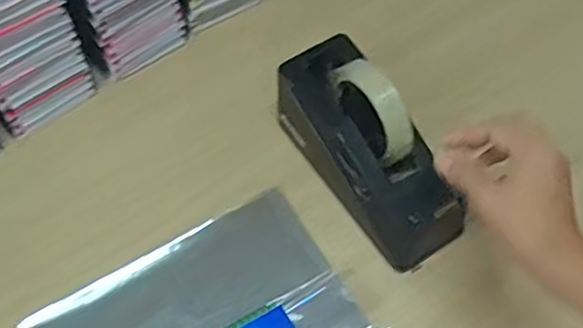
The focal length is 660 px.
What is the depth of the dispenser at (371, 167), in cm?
58.0
